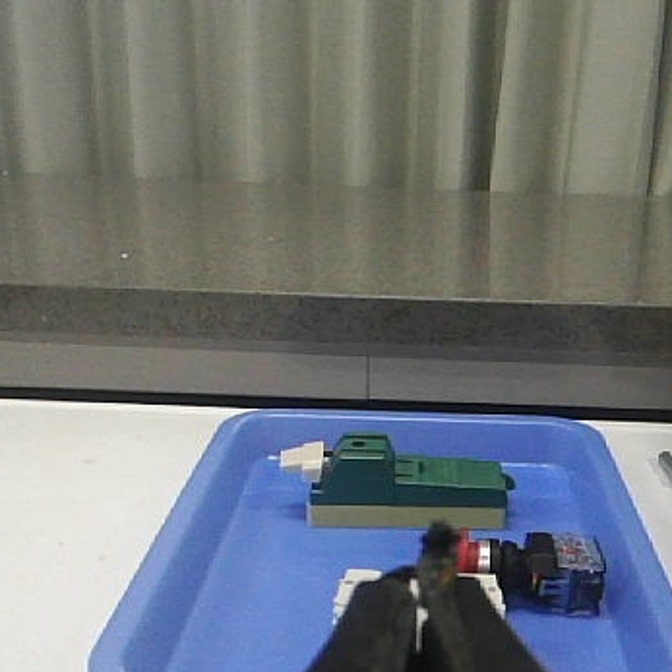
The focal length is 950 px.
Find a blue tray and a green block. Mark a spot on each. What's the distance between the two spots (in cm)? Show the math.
Blue tray: pixel (183, 618), depth: about 45.5 cm
Green block: pixel (396, 483), depth: about 54.4 cm
Gap in the image plane: about 11.6 cm
Depth gap = 54.4 - 45.5 = 8.9 cm
Total distance = sqrt(gap in the image plane^2 + depth gap^2) = sqrt(11.6^2 + 8.9^2) = 14.6 cm
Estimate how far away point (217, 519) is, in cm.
53.6
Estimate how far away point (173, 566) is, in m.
0.463
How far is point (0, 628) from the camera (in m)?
0.457
